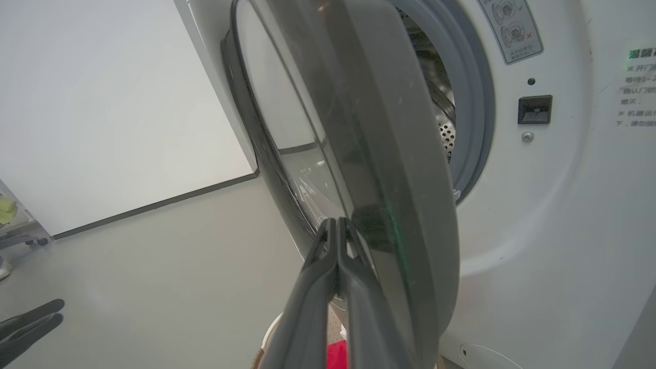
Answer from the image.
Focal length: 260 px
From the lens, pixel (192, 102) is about 51in away.
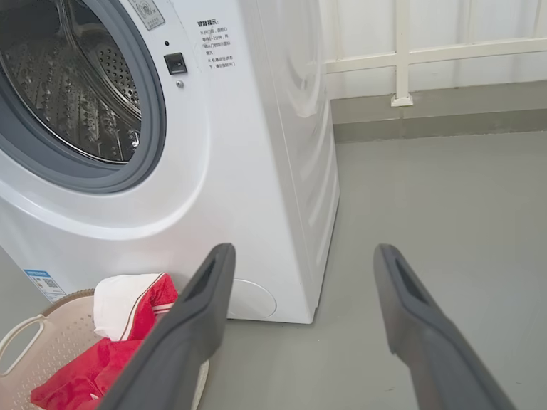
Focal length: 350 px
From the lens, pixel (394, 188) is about 34in away.
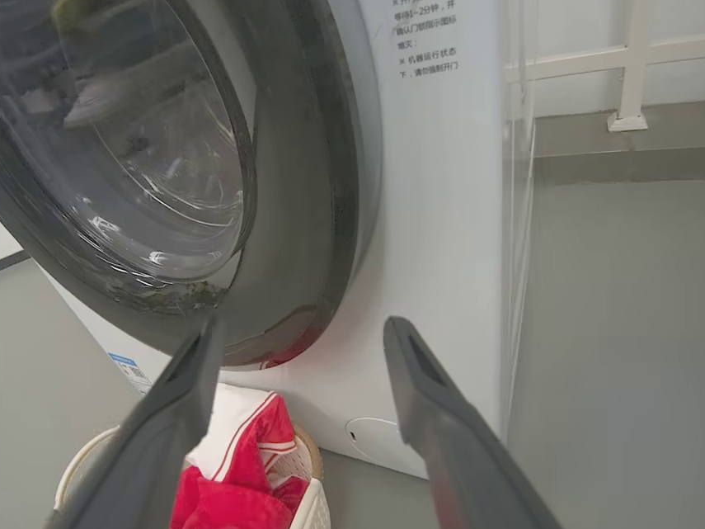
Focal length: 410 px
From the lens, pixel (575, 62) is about 33in away.
